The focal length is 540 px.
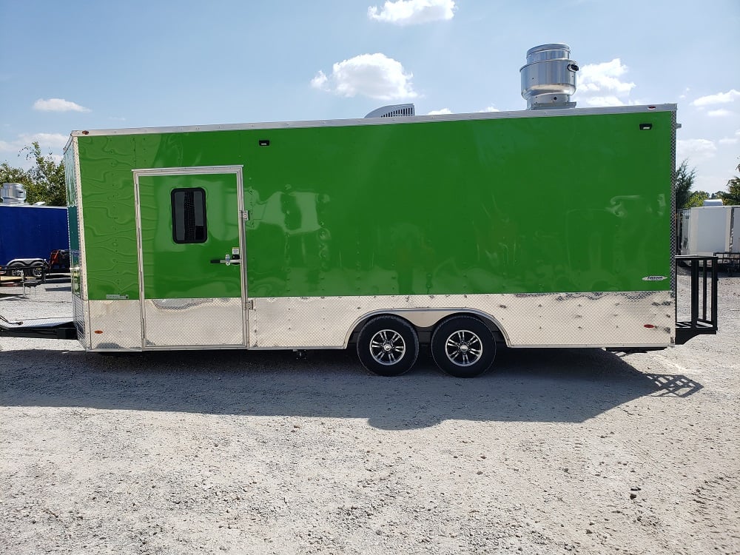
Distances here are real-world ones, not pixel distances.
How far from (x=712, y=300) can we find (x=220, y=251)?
18.8ft

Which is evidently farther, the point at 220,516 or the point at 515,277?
the point at 515,277

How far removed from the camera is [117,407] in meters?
5.45

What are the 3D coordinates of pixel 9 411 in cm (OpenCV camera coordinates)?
(-357, 133, 536)

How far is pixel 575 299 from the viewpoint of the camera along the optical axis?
6.09 metres

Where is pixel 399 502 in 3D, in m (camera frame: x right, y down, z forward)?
(0.19, 1.45, 3.48)

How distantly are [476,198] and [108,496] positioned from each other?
458cm

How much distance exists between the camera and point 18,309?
488 inches

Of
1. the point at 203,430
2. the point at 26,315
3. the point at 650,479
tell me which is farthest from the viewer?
the point at 26,315

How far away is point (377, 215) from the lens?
625cm

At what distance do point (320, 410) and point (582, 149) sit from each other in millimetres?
4030

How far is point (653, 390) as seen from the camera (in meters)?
5.84

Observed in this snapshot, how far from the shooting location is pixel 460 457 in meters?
4.14

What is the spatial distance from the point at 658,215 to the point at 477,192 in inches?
78.7

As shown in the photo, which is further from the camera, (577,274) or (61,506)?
(577,274)

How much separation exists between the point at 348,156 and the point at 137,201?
8.43ft

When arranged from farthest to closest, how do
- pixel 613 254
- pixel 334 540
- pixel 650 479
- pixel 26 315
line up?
pixel 26 315 > pixel 613 254 > pixel 650 479 > pixel 334 540

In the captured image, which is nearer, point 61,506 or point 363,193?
point 61,506

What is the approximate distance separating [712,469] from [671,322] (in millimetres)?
2466

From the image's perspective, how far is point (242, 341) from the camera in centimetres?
640

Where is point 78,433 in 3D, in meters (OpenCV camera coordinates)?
(-2.56, 1.37, 4.73)

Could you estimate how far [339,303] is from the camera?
20.6 ft

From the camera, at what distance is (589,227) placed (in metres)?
6.08
